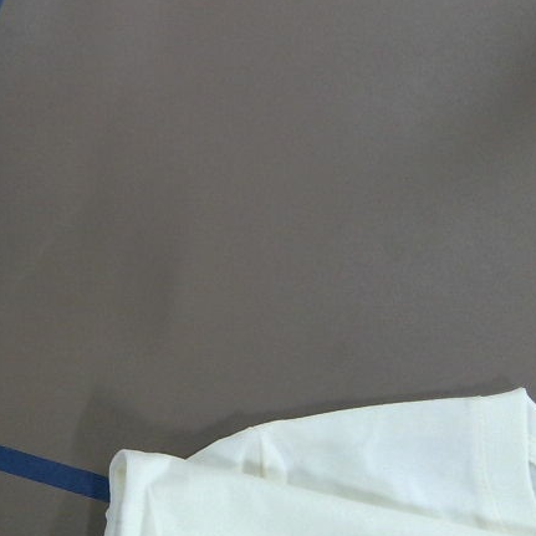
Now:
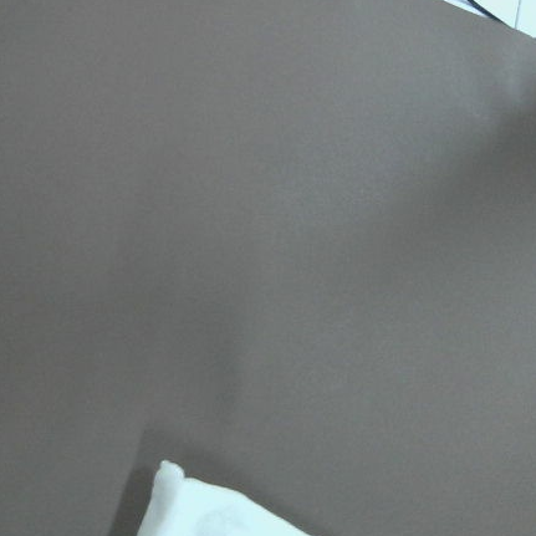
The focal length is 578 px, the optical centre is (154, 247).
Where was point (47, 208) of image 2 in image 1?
[254, 116]
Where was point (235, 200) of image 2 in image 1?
[382, 85]
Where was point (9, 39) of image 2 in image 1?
[195, 3]
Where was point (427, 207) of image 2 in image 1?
[530, 61]
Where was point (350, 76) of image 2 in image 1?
out of view
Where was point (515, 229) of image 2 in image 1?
out of view
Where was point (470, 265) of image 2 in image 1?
out of view
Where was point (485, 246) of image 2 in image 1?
out of view
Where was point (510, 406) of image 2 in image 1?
out of view
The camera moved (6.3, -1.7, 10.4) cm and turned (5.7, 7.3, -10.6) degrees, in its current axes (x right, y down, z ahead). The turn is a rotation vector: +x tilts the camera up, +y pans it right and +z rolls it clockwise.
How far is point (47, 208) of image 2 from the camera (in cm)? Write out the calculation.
In image 1: (254, 116)
Lens distortion: small
With the camera's turn undone = (254, 116) rotated by (-5.7, -7.3, 10.6) degrees = (195, 190)
Disparity in x = 195 - 47 = 148 px
Pixels from centre = 195 - 154 = 41 px
Depth = (focal length * move right - pixels from centre * move ahead) / disparity = (578 * 6.3 - 41 * 10.4) / 148 = (3641.4 - 426.4) / 148 = 3215 / 148 = 21.7 cm
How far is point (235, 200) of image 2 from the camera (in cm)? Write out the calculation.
In image 1: (382, 85)
Lens distortion: small
With the camera's turn undone = (382, 85) rotated by (-5.7, -7.3, 10.6) degrees = (316, 186)
Disparity in x = 316 - 235 = 81 px
Pixels from centre = 316 - 154 = 162 px
Depth = (focal length * move right - pixels from centre * move ahead) / disparity = (578 * 6.3 - 162 * 10.4) / 81 = (3641.4 - 1684.8) / 81 = 1956.6 / 81 = 24.2 cm
